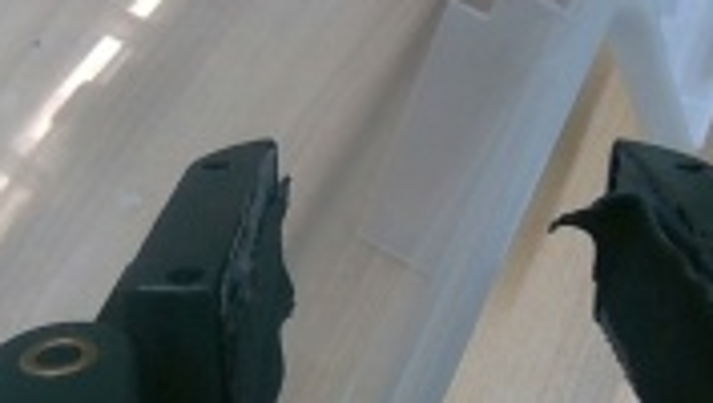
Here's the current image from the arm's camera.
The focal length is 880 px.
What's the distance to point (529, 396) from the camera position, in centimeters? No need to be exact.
21 cm.

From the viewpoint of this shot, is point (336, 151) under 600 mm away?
Yep.

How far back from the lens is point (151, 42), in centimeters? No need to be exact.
24 cm.

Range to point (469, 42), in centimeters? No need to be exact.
15 cm.

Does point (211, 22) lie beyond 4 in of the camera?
Yep.

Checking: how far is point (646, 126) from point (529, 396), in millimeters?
71 mm.

